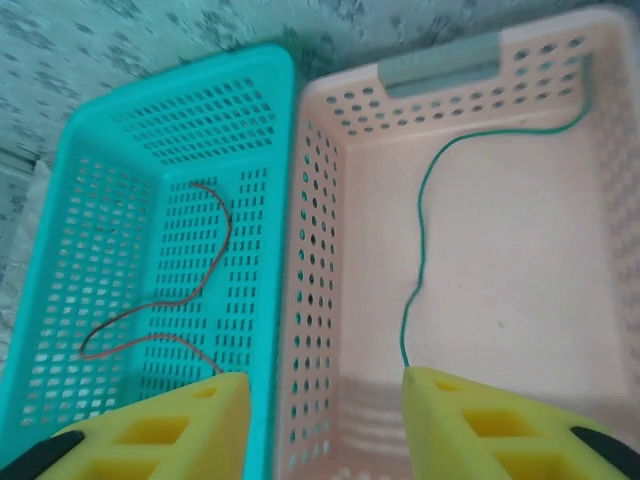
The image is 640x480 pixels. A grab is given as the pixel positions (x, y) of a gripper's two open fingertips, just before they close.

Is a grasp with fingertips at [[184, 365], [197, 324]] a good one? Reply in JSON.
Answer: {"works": true}

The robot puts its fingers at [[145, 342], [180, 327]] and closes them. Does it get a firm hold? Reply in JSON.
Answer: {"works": false, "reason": "slips"}

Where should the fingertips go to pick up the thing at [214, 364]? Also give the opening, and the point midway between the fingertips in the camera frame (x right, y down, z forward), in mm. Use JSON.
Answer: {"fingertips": [[186, 357], [196, 331]], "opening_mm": 26, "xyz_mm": [-126, 101, 378]}

